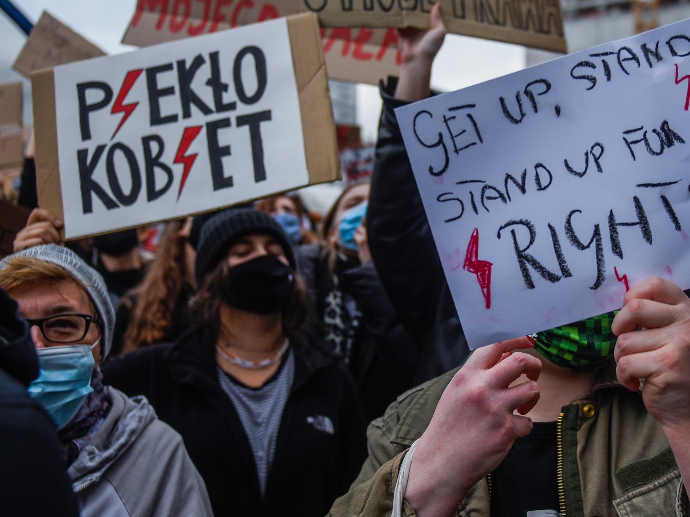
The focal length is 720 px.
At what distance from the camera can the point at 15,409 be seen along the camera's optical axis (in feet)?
2.75

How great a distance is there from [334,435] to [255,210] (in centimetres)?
98

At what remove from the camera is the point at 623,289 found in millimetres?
1306

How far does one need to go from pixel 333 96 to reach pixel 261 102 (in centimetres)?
3960

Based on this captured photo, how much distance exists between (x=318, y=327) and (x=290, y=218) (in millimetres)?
1522

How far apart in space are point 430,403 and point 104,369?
147cm

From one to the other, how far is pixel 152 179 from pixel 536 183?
1.49 m

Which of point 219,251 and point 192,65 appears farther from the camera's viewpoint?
point 219,251

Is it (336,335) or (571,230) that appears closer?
(571,230)

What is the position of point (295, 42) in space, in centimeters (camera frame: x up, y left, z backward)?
(75, 17, -250)

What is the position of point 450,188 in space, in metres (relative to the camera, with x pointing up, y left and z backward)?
(0.14, -0.21, -1.41)

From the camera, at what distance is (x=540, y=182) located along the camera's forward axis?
137cm

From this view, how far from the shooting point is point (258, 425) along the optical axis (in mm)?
2637

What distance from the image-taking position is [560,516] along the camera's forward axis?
1385 mm

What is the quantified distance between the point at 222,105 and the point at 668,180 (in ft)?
5.32

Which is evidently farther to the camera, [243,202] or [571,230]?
[243,202]

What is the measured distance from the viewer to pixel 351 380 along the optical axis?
113 inches

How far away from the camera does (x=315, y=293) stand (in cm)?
370

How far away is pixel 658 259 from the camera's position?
1.29 metres

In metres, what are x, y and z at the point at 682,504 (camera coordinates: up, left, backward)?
(-0.42, -0.57, -1.20)

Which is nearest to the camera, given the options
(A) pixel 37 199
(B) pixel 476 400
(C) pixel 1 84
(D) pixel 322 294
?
(B) pixel 476 400

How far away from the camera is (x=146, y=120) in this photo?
253cm

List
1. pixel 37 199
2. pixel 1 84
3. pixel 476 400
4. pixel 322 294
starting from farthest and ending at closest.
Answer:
pixel 1 84 → pixel 322 294 → pixel 37 199 → pixel 476 400
